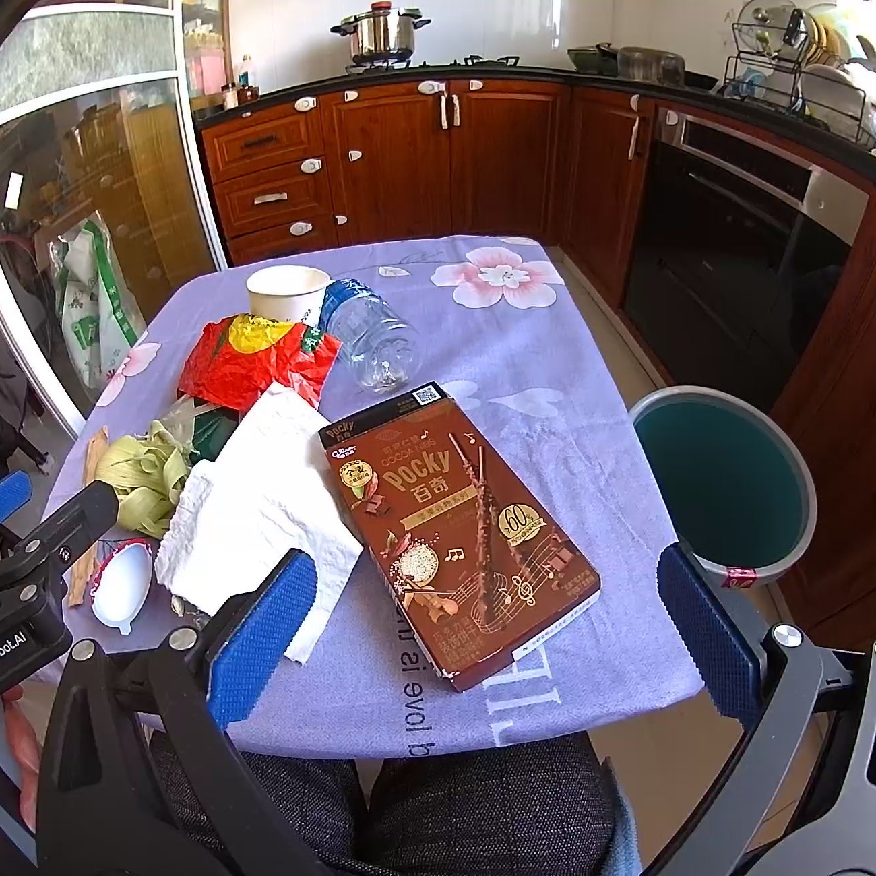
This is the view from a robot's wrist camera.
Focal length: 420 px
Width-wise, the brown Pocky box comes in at 9.9 cm.
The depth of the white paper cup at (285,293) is 27.8 cm.
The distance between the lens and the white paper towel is 21.6 cm.
